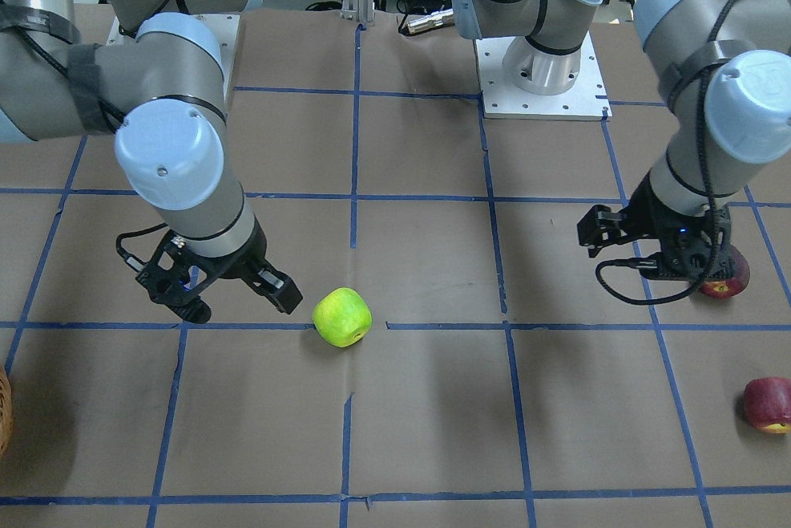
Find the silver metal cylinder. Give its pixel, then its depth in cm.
(429, 21), 117.5 cm
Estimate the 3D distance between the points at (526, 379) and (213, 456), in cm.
45.3
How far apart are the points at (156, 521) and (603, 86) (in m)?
1.076
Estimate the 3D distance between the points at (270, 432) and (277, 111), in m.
0.585
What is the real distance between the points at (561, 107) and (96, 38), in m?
0.942
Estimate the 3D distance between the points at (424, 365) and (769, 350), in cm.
54.1
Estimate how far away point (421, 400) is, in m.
0.802
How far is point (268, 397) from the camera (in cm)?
79.7
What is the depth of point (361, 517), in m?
0.720
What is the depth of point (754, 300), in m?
0.909
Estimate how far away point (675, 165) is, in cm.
50.1
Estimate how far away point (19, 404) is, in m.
0.773
